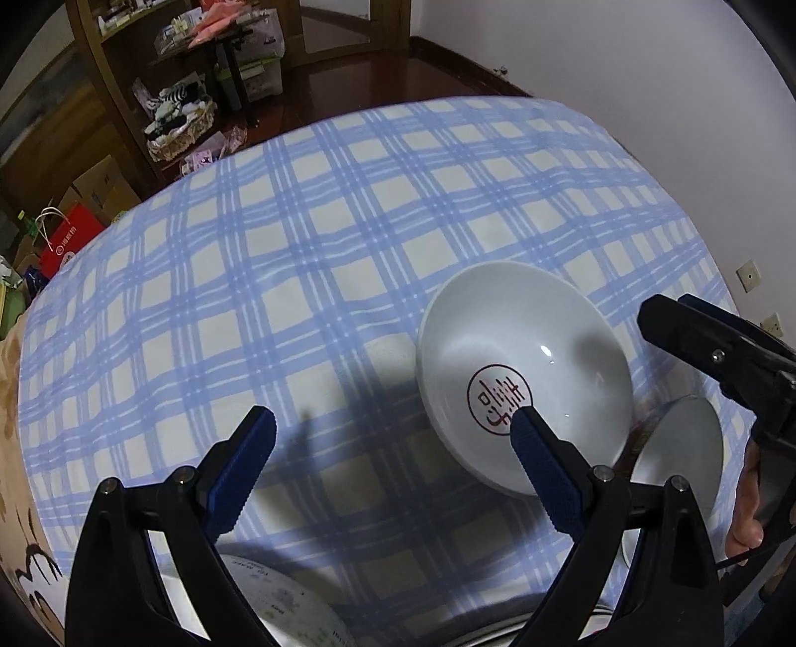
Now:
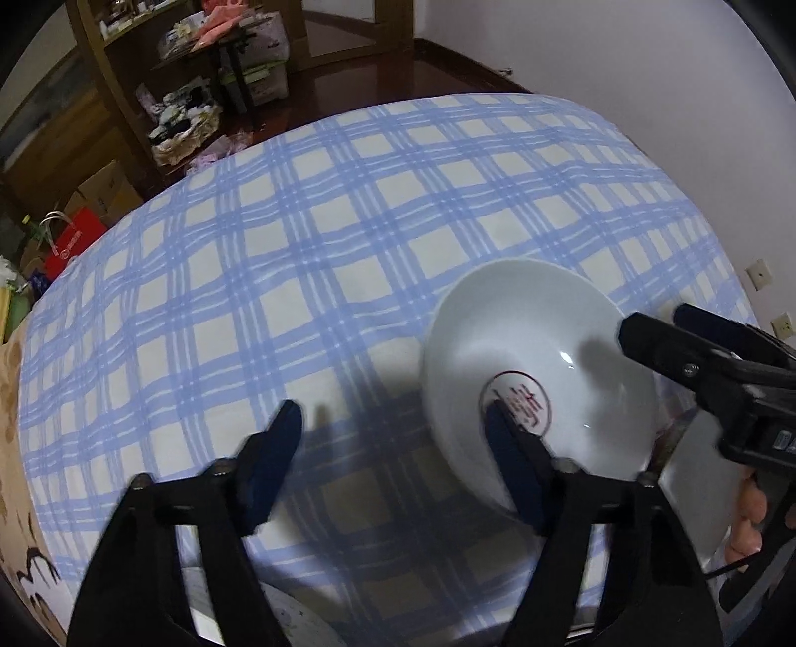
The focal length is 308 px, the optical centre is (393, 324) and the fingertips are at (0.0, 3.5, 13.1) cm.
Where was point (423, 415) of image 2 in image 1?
[420, 406]
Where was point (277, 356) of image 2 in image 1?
[279, 350]
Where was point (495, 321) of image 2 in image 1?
[482, 319]
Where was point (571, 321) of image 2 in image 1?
[553, 320]
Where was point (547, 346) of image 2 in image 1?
[530, 342]
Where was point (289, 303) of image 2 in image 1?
[290, 300]
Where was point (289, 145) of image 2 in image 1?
[287, 148]
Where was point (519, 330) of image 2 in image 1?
[504, 328]
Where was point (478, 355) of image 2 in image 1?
[466, 350]
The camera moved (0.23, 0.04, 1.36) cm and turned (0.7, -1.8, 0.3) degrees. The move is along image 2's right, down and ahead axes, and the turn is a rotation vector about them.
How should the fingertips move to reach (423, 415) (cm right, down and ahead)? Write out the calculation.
Match in image 1: (420, 406)
Lens distortion: small
Without the rotation = (420, 406) rotated by (-0.7, 1.8, -0.3) degrees = (430, 410)
Parallax in x = 430 - 423 = 7 px, too small to triangulate
Depth by eye ~ 14.6 cm
Right of the camera ~ 1.5 cm
Down from the camera ~ 4.5 cm
Offset = (right, down, depth) - fingertips = (1.5, 4.5, 14.6) - (0.0, 3.5, 13.1) = (1.5, 1.0, 1.5) cm
Between the fingers? maybe
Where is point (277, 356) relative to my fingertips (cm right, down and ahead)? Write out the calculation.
Match in image 1: (279, 350)
Lens distortion: small
Without the rotation = (279, 350) rotated by (-0.7, 1.8, -0.3) degrees = (290, 354)
Parallax in x = 290 - 277 = 13 px
Pixels from centre = 290 - 393 = -103 px
Depth = (focal length * move right - pixels from centre * move ahead) / parallax = (308 * 0.23 - (-103) * 1.36) / 13 = (70.84 - (-140.08)) / 13 = 210.92 / 13 = 16.2 cm
Right of the camera ~ -6.5 cm
Down from the camera ~ 1.8 cm
Offset = (right, down, depth) - fingertips = (-6.5, 1.8, 16.2) - (0.0, 3.5, 13.1) = (-6.5, -1.7, 3.1) cm
Between the fingers? no
